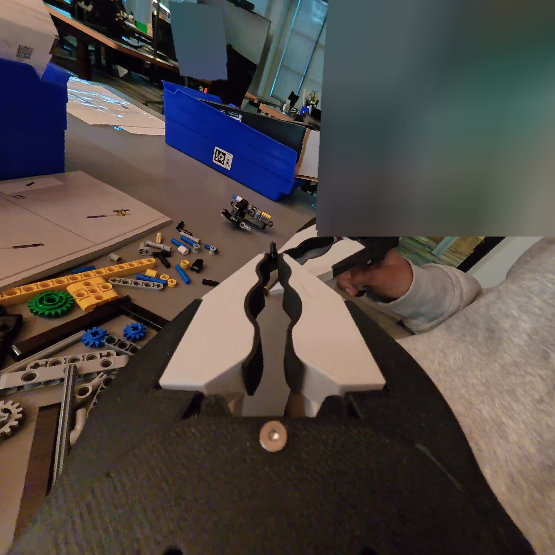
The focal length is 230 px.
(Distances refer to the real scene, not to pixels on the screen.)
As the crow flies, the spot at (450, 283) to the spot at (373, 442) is 331 mm.
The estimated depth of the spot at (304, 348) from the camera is 75 mm.
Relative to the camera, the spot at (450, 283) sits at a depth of 306 mm.
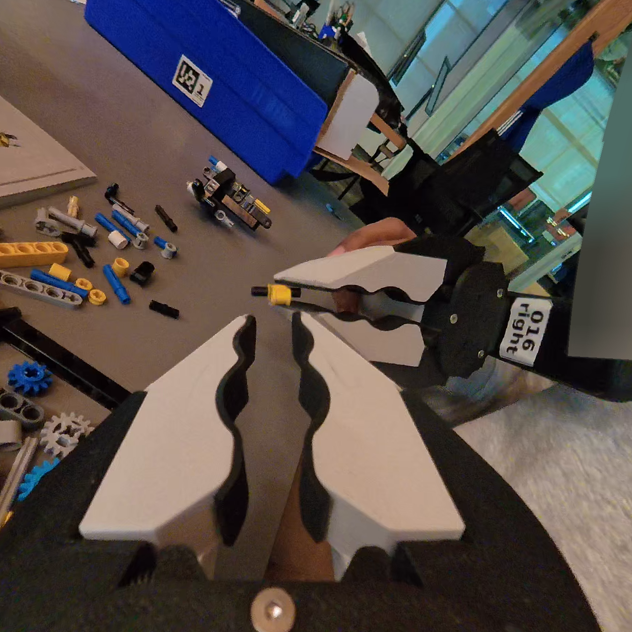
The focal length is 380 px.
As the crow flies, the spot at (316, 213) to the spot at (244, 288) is 267 mm.
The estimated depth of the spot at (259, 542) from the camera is 149 mm.
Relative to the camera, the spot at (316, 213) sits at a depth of 513 mm.
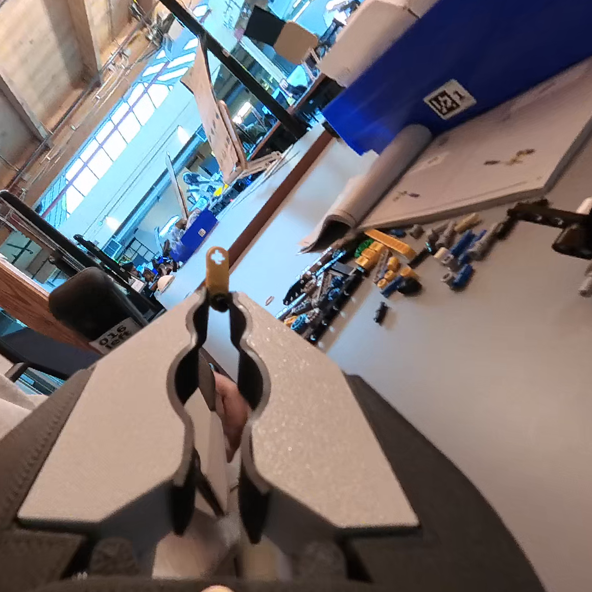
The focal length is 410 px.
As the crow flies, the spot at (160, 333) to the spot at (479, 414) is 144 mm.
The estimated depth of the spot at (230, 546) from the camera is 241 mm.
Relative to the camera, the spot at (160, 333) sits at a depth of 102 mm.
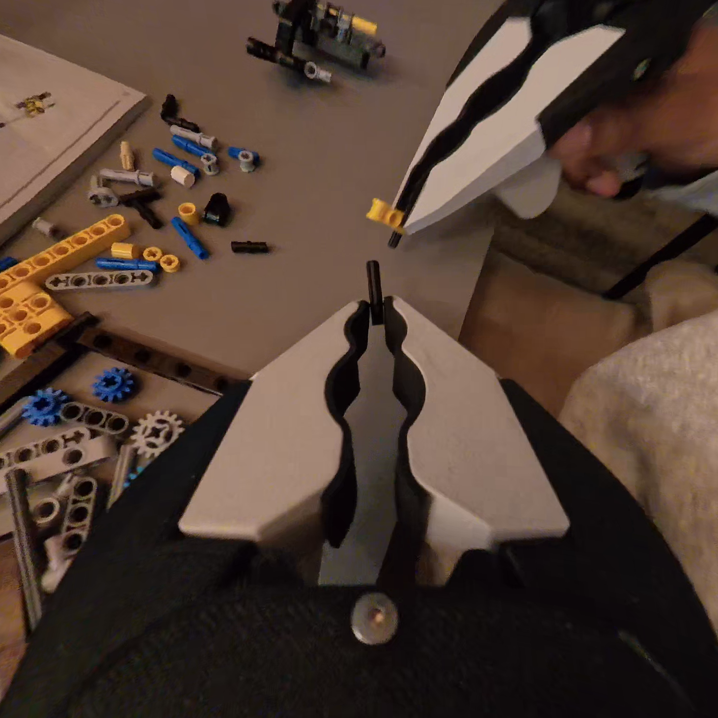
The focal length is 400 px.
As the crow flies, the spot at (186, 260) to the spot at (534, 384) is 179 mm.
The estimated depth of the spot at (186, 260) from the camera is 185 mm.
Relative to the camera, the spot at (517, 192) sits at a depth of 177 mm.
